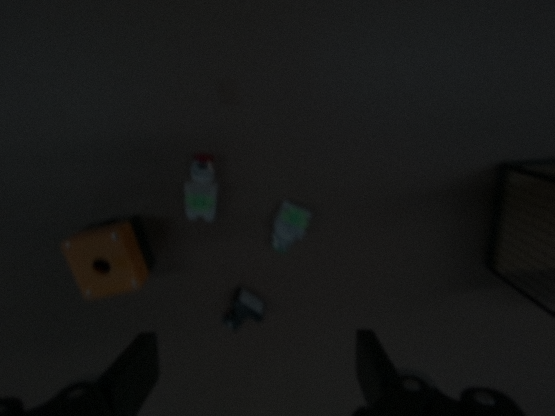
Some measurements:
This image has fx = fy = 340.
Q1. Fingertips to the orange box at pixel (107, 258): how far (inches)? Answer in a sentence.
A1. The straight-line distance between the gripper tips and the orange box at pixel (107, 258) is 11.7 in.

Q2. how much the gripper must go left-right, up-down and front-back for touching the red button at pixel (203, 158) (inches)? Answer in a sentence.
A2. My fingers reach the red button at pixel (203, 158) once I move 3.3 in left, 4.2 in up and 9.9 in forward.

